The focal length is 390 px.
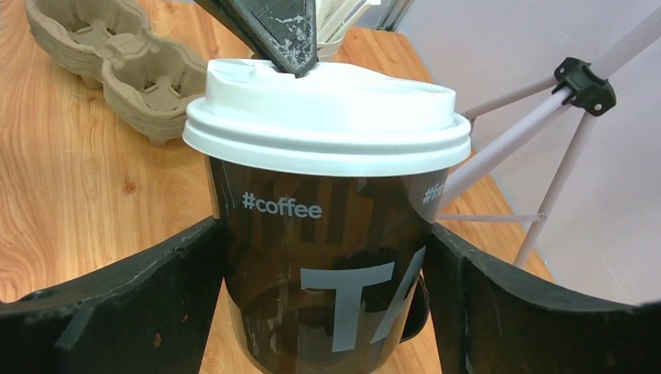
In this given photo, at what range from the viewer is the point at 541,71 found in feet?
2.00

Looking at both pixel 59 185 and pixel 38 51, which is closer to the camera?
pixel 59 185

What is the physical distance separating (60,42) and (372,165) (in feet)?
1.45

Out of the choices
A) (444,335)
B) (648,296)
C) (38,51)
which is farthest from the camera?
(648,296)

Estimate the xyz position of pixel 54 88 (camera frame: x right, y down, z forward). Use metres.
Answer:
(-0.324, -0.116, 0.451)

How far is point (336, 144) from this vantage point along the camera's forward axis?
8.9 centimetres

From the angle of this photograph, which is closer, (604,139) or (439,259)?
(439,259)

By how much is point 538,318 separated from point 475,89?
2.404 ft

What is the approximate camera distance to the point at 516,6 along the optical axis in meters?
0.64

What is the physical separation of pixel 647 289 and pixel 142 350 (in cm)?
64.8

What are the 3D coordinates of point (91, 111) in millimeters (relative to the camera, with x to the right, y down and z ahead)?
(-282, -90, 454)

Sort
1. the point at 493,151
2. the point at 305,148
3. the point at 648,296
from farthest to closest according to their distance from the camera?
1. the point at 648,296
2. the point at 493,151
3. the point at 305,148

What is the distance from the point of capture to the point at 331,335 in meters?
0.12

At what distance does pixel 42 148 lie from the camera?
407 millimetres

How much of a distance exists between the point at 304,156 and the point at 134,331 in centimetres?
5.4

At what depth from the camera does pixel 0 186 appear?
1.224ft

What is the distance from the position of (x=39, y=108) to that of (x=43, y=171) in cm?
8.5

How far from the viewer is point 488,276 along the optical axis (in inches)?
3.43

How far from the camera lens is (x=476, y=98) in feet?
2.36

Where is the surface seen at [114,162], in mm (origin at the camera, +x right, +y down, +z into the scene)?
(-242, -28, 432)

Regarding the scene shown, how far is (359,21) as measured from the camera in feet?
2.80

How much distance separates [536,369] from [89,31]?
1.821 feet

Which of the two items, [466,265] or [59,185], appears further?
[59,185]
